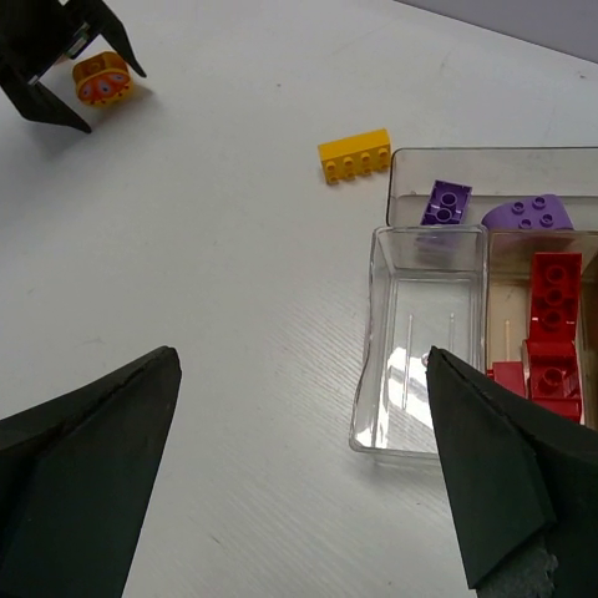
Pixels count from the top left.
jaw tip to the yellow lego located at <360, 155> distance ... 32.6 centimetres.
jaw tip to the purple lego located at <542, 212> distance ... 28.9 centimetres.
